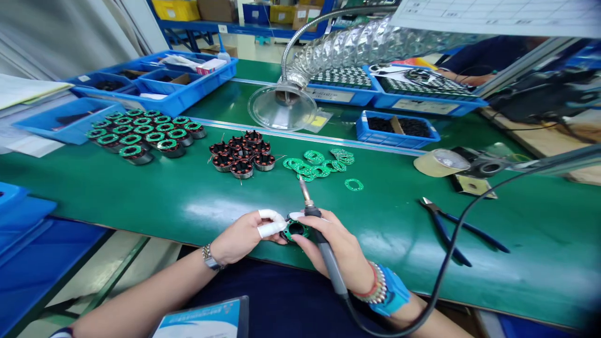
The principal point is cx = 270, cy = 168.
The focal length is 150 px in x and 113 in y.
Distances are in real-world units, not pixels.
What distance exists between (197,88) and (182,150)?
1.091 feet

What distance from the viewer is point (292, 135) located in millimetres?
449

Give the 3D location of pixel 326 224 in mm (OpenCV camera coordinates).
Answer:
(66, 88, 175)

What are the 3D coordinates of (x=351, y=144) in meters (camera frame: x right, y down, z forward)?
(0.247, -0.099, 0.451)

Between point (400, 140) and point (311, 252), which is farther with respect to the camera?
point (400, 140)

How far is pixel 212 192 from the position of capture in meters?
0.325

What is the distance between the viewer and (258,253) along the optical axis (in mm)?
254

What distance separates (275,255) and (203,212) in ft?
0.553

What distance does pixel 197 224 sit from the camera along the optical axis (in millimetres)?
278

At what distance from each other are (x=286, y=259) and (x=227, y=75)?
899 mm

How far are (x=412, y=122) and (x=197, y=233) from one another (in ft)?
2.278

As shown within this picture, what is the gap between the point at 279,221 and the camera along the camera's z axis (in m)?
0.235

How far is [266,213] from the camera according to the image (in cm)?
25.0

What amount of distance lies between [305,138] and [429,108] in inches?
22.35

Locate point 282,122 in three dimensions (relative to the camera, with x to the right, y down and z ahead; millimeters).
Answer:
(34, -192, 455)

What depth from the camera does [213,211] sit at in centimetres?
29.5

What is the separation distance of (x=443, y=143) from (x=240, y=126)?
1.029m

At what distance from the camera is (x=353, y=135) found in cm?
51.3

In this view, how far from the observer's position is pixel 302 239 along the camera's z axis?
0.202 meters
